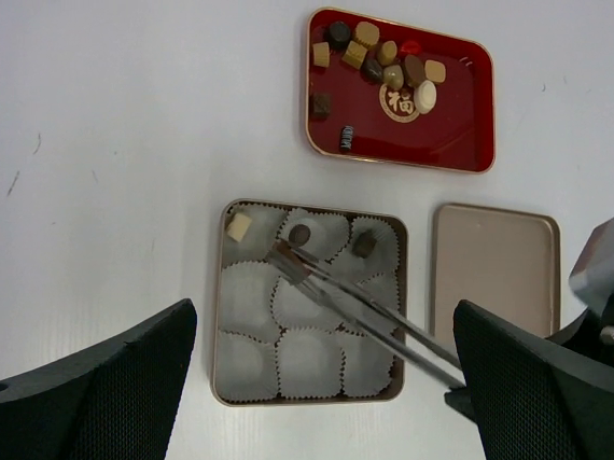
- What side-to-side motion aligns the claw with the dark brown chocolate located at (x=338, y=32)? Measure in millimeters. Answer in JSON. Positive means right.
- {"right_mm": 12}
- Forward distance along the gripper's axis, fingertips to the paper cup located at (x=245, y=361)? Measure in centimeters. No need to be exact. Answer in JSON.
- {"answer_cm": 10}
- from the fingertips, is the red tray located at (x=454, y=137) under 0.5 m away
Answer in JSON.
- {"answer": true}
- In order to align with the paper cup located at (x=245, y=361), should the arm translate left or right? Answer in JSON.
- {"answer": "left"}
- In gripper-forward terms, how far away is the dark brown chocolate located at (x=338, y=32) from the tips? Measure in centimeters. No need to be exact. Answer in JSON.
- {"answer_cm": 41}
